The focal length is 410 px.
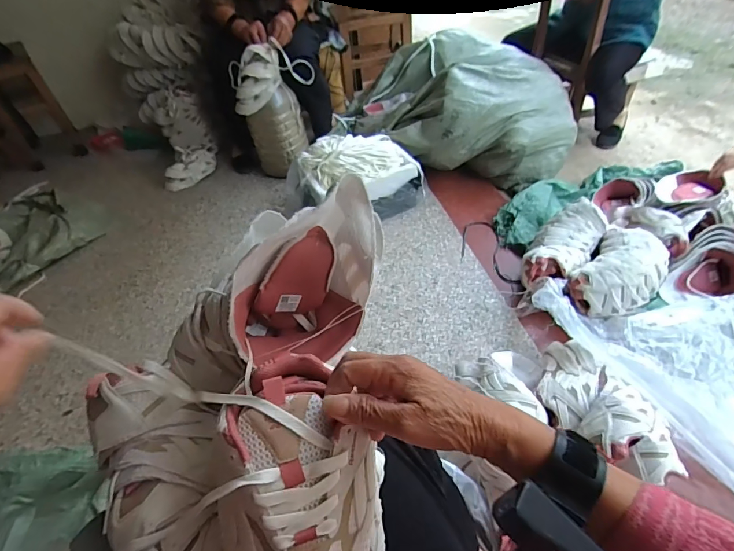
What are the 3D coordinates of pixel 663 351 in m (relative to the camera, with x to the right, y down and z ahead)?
(0.694, 0.178, 0.959)

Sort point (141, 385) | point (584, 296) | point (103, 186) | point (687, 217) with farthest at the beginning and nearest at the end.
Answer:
point (103, 186), point (687, 217), point (584, 296), point (141, 385)

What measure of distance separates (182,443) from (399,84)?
180.1cm

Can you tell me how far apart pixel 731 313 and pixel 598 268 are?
0.395m

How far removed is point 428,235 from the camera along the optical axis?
1.375 meters

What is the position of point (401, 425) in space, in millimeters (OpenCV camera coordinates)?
(24, 104, 284)

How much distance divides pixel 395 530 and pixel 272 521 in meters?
0.146

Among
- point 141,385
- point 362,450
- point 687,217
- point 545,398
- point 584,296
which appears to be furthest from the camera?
point 687,217

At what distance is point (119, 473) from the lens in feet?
1.269

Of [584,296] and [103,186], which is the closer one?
[584,296]

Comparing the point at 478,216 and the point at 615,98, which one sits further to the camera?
the point at 615,98

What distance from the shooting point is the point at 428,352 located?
103.4cm

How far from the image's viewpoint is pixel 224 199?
1611mm

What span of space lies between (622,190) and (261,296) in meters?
1.497

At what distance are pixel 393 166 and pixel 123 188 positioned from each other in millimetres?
1184

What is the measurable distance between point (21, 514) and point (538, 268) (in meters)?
1.270

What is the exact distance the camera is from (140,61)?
185.4 centimetres

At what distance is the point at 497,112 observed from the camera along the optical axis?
55.19 inches

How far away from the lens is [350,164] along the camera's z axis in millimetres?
1353

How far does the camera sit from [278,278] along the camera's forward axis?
445mm

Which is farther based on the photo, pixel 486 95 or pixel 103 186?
pixel 103 186

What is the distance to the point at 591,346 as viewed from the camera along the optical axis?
0.858 meters

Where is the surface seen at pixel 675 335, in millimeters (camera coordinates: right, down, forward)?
(738, 143, 978)
